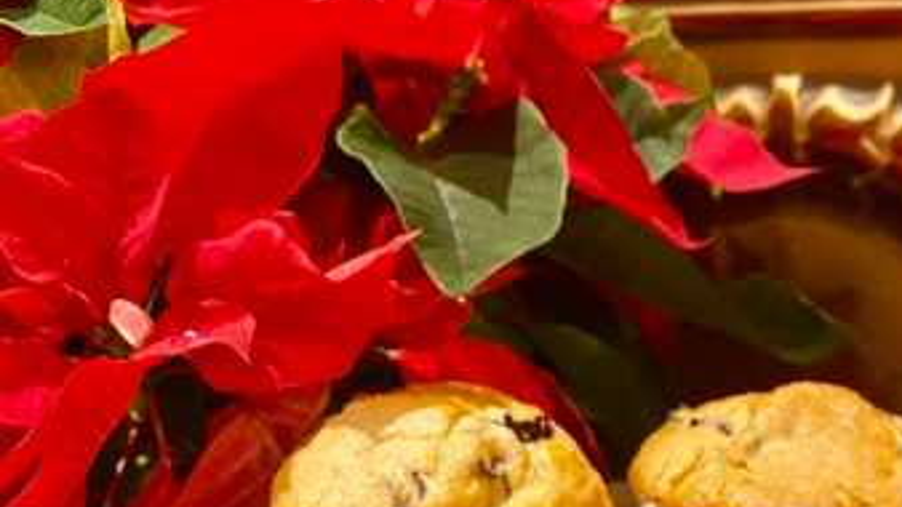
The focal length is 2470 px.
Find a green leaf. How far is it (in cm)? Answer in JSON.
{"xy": [697, 289], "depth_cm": 45.3}
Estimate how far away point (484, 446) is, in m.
0.39
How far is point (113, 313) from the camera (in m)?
0.39
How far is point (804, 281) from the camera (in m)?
0.46
